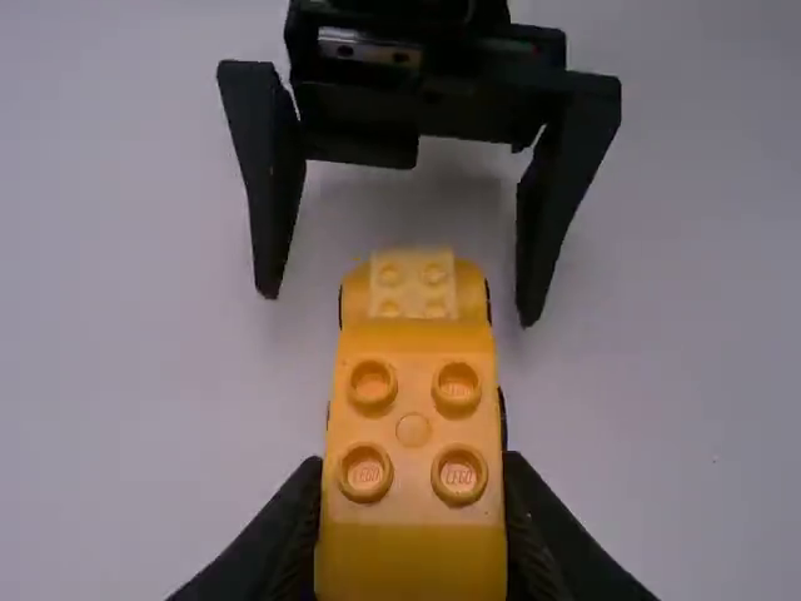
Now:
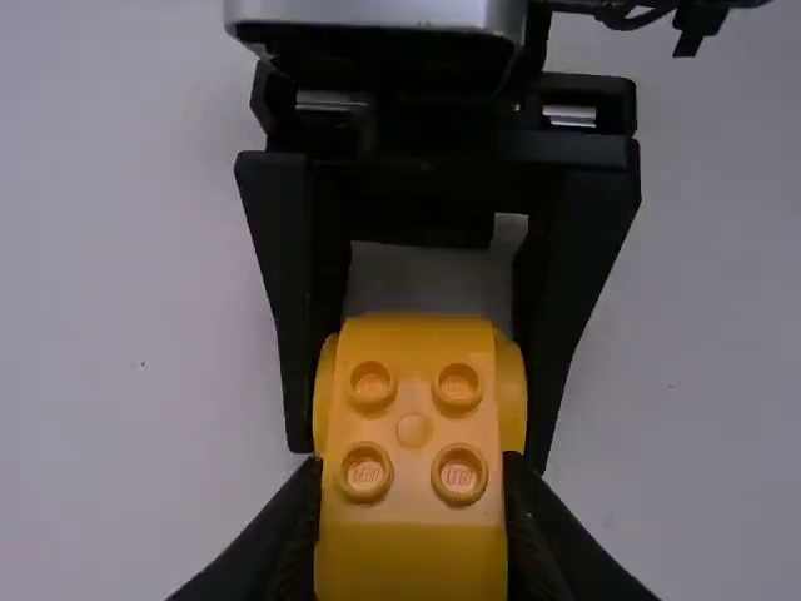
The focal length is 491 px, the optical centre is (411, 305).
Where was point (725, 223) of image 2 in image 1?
[670, 183]
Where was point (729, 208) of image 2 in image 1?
[674, 172]
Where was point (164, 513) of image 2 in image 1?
[262, 399]
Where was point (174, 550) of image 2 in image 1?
[272, 420]
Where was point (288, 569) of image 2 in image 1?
on the gripper
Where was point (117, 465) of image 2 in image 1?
[225, 370]
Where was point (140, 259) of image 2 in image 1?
[221, 231]
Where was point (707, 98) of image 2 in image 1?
[664, 82]
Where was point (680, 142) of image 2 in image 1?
[638, 120]
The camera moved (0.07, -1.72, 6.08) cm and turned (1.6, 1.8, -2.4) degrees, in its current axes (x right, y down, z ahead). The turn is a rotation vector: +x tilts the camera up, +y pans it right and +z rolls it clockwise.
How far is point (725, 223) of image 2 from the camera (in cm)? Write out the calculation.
Same point in image 1: (670, 183)
Lens distortion: small
With the camera's turn undone = (670, 183) rotated by (-1.6, -1.8, 2.4) degrees = (654, 210)
Disparity in x = 654 - 725 = -71 px
Pixels from centre = 654 - 411 = 243 px
Depth = (focal length · move right - pixels from centre · move ahead) / disparity = (491 · 0.07 - 243 · 6.08) / (-71) = (34.37 - 1477.44) / (-71) = -1443.07 / (-71) = 20.3 cm
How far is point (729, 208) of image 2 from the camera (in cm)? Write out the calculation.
Same point in image 1: (674, 172)
Lens distortion: small
With the camera's turn undone = (674, 172) rotated by (-1.6, -1.8, 2.4) degrees = (658, 199)
Disparity in x = 658 - 729 = -71 px
Pixels from centre = 658 - 411 = 247 px
Depth = (focal length · move right - pixels from centre · move ahead) / disparity = (491 · 0.07 - 247 · 6.08) / (-71) = (34.37 - 1501.76) / (-71) = -1467.39 / (-71) = 20.7 cm
